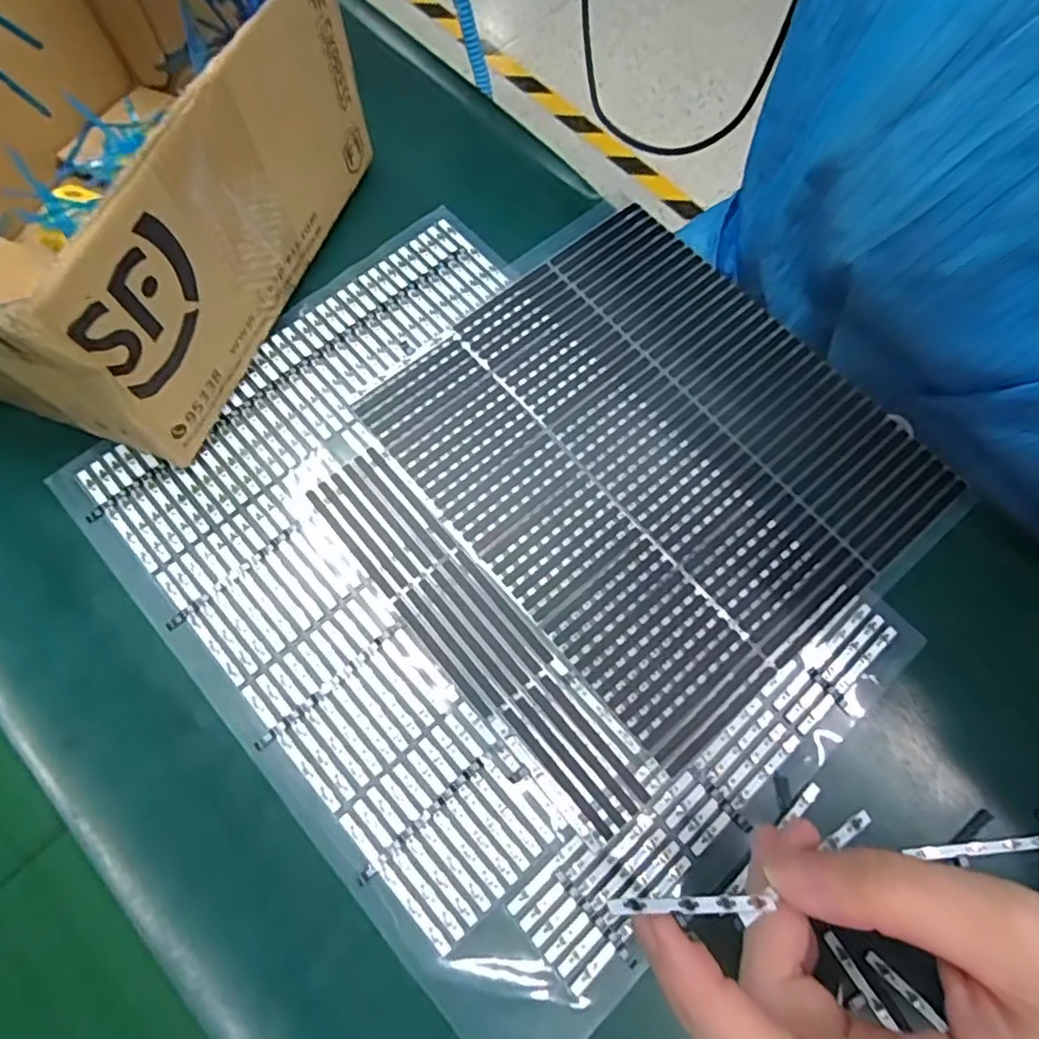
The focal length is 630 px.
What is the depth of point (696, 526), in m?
0.278
